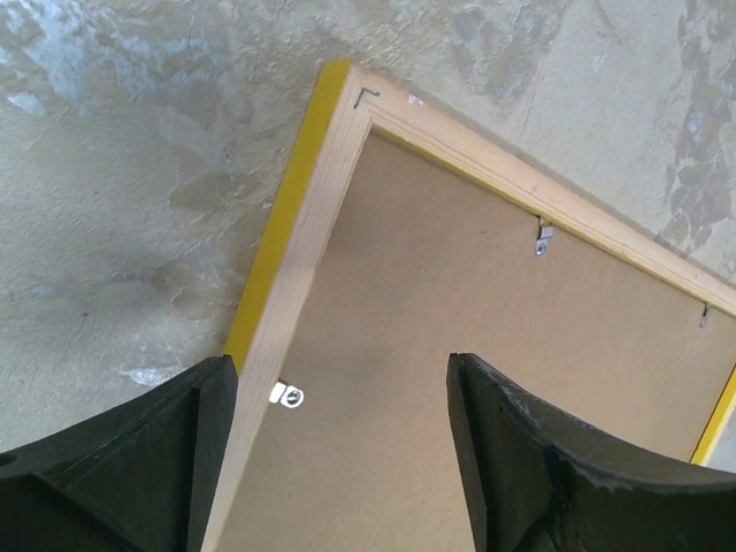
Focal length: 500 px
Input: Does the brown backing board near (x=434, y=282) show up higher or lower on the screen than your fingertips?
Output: higher
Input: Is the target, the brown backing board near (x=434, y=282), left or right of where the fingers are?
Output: right
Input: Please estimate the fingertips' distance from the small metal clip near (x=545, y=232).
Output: ~0.137 m
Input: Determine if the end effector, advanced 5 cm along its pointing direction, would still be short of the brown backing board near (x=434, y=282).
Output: yes
